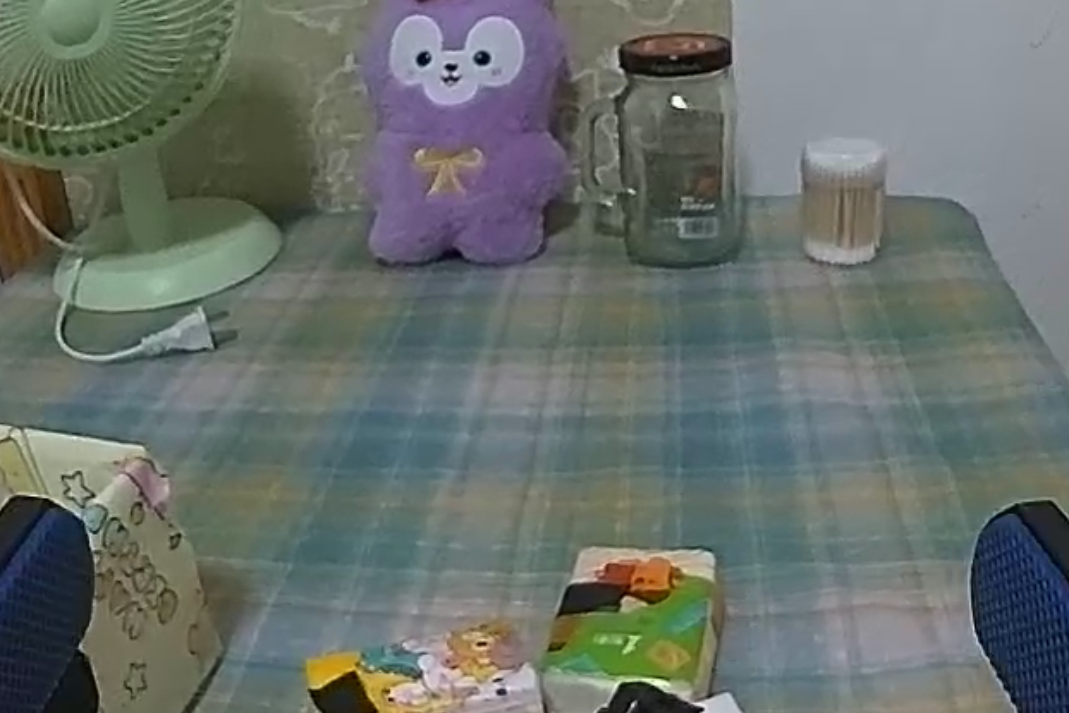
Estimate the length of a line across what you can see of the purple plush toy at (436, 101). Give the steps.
Physical size ~ 12.3 cm
Opposite edges: (373, 104), (555, 98)
Apparent size = sqrt((555 - 373)**2 + (104 - 98)**2) = 182 px
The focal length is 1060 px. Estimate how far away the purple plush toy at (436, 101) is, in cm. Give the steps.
Distance = focal length * physical size / apparent size = 1060 * 12.3 / 182 = 71.6 cm
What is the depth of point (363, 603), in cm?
39.8
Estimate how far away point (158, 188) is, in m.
0.722
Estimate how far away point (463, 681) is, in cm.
31.9
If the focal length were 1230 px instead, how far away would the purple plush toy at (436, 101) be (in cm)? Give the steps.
Distance = focal length * physical size / apparent size = 1230 * 12.3 / 182 = 83.1 cm
